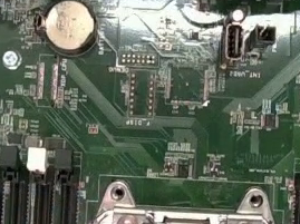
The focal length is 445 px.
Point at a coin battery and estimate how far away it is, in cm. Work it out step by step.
Pixel: (69, 26)
Edge pixels: (50, 4), (88, 49)
Apparent size = √((88 − 50)² + (49 − 4)²) = 59 px
Actual size ≈ 2.3 cm
Distance = focal length × actual size ÷ apparent size = 445 × 2.3 ÷ 59 = 17.3 cm
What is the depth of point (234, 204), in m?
0.180
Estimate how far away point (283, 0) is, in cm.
18.2
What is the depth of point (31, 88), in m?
0.181
